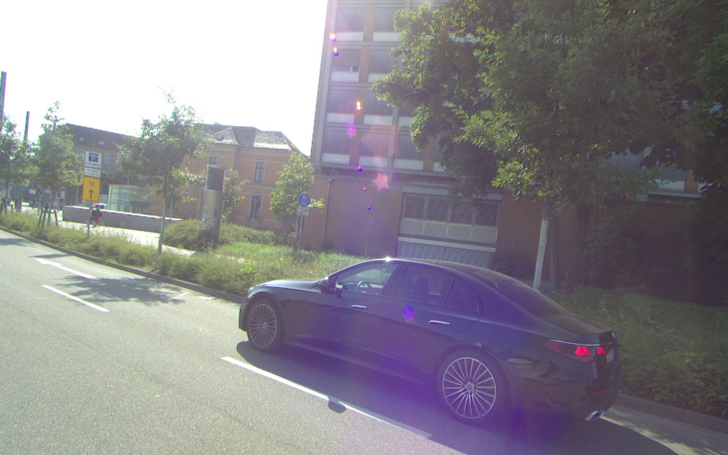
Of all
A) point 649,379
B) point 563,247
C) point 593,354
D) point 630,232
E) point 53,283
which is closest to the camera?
point 593,354

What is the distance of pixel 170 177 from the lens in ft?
46.0

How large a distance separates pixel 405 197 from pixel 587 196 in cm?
2180

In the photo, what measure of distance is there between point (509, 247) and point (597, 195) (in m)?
20.2

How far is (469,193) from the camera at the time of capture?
18.7 m

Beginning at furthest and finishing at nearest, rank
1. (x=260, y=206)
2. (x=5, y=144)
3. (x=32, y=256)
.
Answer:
(x=260, y=206) > (x=5, y=144) > (x=32, y=256)

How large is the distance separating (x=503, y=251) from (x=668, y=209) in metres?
8.47

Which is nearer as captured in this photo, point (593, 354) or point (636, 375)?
point (593, 354)

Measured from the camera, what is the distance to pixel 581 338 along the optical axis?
3828 millimetres

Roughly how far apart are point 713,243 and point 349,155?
2812 centimetres

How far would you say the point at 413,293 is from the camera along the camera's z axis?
16.0ft

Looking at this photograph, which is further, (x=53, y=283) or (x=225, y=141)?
(x=225, y=141)

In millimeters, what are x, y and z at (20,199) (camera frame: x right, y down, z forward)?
(-35845, -2722, 48767)

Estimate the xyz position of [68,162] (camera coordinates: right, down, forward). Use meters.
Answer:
(-13.72, -2.87, 21.76)

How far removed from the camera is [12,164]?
29869mm

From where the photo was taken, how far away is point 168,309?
8.24 metres

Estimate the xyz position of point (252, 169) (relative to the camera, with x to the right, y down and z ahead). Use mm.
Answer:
(-13840, -6872, 57718)

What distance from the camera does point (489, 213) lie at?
26.2 meters

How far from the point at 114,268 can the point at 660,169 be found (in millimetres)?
14280

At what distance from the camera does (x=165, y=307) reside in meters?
8.48

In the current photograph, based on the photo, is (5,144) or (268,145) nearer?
(5,144)

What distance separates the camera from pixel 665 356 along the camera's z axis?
595 centimetres

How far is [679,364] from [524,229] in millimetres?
20743
